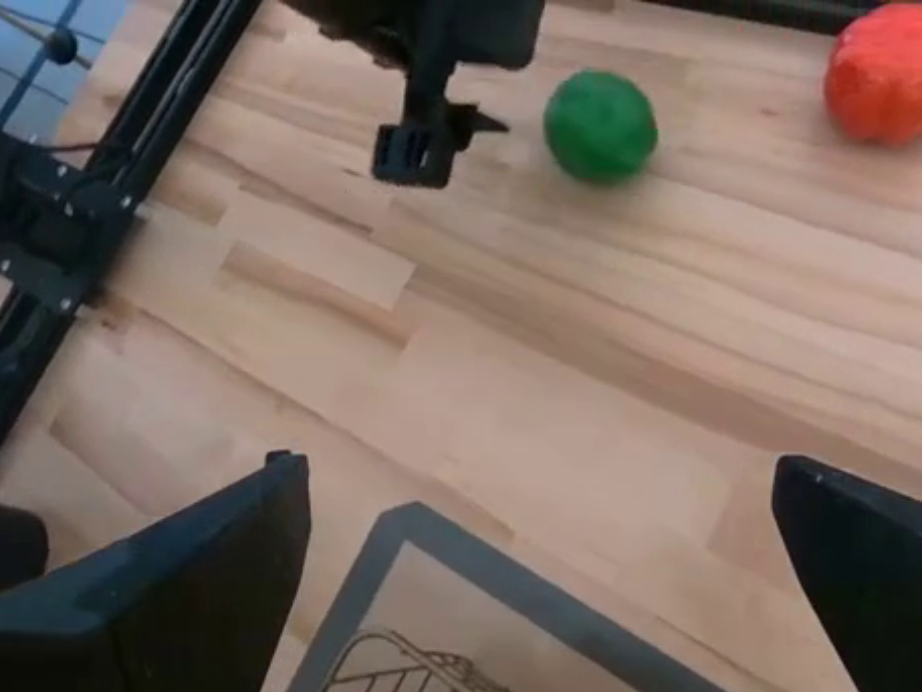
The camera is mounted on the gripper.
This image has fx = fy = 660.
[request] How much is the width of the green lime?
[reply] roughly 73mm
